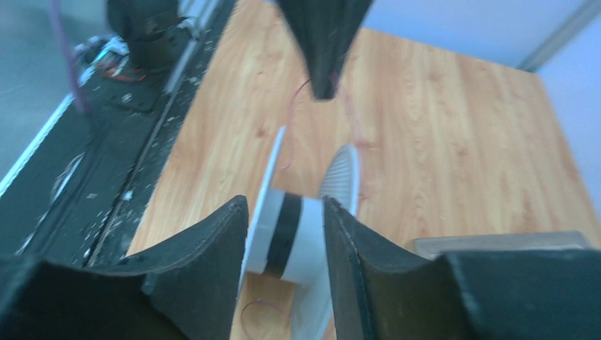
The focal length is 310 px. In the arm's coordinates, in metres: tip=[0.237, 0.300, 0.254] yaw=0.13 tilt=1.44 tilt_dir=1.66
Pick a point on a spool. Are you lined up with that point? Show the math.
Spool: pixel (284, 255)
Going straight down, the gripper lands at: (256, 270)
Error right in the image ≈ 0.022 m
Error up in the image ≈ 0.010 m
Image right, in the arm's axes = (cos(yaw), sin(yaw)) = (cos(0.13), sin(0.13)) = (0.992, 0.130)
Image up, in the arm's axes = (-sin(yaw), cos(yaw)) = (-0.130, 0.992)
Move = error right × image right + error up × image up = 0.022 × (0.992, 0.130) + 0.010 × (-0.130, 0.992) = (0.021, 0.013) m
Target = tip + move = (0.237, 0.300) + (0.021, 0.013) = (0.258, 0.313) m
Length of the move = √(0.021² + 0.013²) = 0.025 m
Lined up (within 0.02 m)? 0.025 ≥ 0.02, so no
